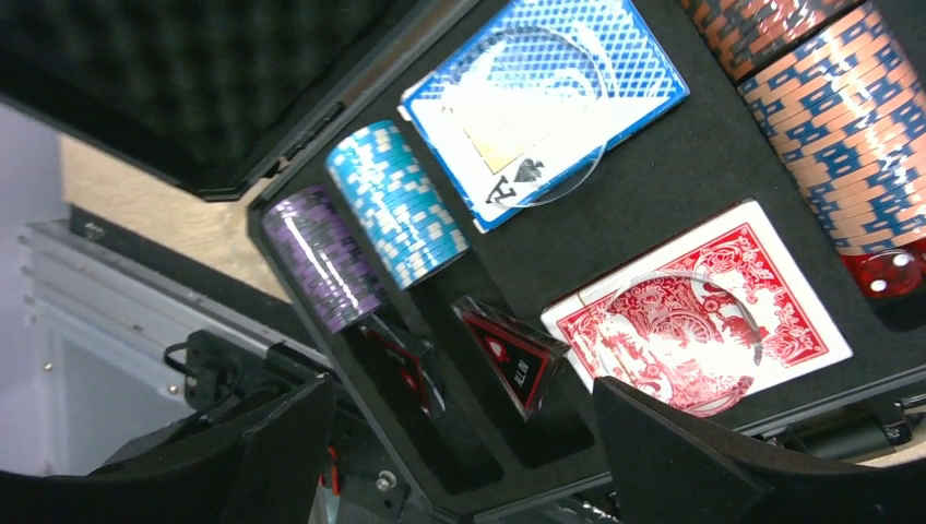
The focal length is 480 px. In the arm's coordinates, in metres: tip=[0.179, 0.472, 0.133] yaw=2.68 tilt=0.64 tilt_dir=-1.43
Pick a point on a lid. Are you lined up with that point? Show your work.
Lid: at (188, 84)
Where the gripper would land, going straight down: (525, 317)
Error right in the image ≈ -0.156 m
Error up in the image ≈ 0.105 m
Image right, in the arm's axes = (cos(yaw), sin(yaw)) = (cos(2.68), sin(2.68)) = (-0.895, 0.445)
Image up, in the arm's axes = (-sin(yaw), cos(yaw)) = (-0.445, -0.895)
Move = error right · image right + error up · image up = -0.156 · (-0.895, 0.445) + 0.105 · (-0.445, -0.895) = (0.093, -0.163) m
New position = tip + move = (0.179, 0.472) + (0.093, -0.163) = (0.272, 0.309) m
Distance to move = √(0.093² + (-0.163)²) = 0.188 m
Lined up (within 0.02 m)? 0.188 ≥ 0.02, so no
